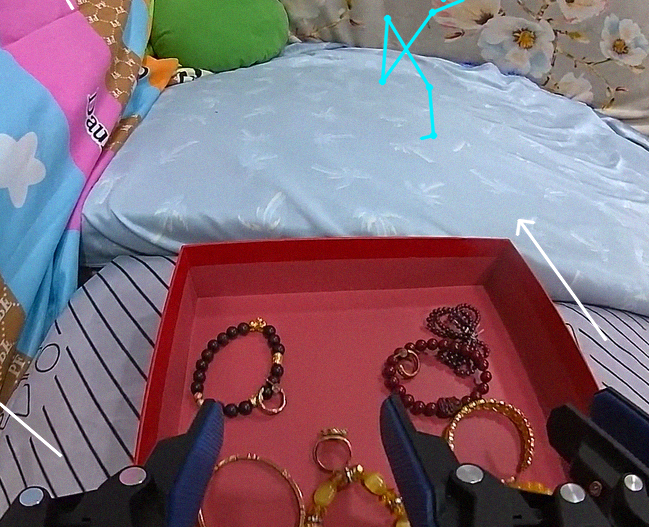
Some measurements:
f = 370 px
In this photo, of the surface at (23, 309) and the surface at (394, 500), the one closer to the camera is the surface at (394, 500).
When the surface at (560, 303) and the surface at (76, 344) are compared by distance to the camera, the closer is the surface at (76, 344).
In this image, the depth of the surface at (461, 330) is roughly 232 mm.
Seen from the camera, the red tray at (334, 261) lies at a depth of 252 mm.
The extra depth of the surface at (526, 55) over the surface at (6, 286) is 586 mm.
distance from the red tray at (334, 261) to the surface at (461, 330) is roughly 99 mm
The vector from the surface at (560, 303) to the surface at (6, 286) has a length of 449 mm.
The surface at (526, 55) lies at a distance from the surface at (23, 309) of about 1155 mm.
